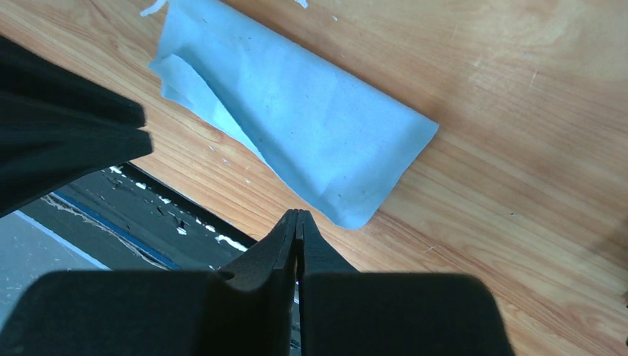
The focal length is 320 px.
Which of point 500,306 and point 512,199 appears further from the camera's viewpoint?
point 500,306

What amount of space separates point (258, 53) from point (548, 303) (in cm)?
18.4

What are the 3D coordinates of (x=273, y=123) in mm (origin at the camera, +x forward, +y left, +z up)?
(160, 19, 26)

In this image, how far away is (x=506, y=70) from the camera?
0.116 m

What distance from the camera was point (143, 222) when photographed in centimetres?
24.1

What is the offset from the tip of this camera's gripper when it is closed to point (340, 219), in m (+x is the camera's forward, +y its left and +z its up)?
(0.021, -0.022, -0.003)

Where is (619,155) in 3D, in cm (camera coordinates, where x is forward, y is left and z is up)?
(11.6, -11.3, 0.8)

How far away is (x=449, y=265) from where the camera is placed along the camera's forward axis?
6.44 inches

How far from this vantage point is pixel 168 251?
24.6cm

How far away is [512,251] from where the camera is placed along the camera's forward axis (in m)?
0.148

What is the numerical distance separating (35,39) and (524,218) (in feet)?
0.933

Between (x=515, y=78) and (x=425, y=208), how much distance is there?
0.219ft

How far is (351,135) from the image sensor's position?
0.482 feet

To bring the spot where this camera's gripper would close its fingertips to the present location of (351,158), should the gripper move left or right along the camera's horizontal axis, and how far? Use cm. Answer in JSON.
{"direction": "right", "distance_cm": 2.5}

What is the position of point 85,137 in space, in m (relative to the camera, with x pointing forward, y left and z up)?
(0.112, 0.080, 0.014)

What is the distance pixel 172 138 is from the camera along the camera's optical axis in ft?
0.623

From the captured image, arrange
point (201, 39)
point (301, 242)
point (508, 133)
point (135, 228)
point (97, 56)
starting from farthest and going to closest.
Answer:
1. point (135, 228)
2. point (97, 56)
3. point (201, 39)
4. point (508, 133)
5. point (301, 242)

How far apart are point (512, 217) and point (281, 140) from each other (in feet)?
0.371

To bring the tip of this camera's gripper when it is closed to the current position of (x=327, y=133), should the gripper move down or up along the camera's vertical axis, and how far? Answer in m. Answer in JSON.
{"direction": "up", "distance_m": 0.040}

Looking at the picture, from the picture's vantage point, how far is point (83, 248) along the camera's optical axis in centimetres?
28.4

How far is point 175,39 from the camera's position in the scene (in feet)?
0.516

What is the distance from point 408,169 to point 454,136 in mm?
25

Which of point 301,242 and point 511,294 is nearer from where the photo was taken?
point 301,242

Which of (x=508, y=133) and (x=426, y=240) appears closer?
(x=508, y=133)

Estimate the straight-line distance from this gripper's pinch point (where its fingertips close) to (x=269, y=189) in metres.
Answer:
0.039

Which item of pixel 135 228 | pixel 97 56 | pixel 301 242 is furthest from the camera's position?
pixel 135 228

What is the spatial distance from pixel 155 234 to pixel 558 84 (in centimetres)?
25.7
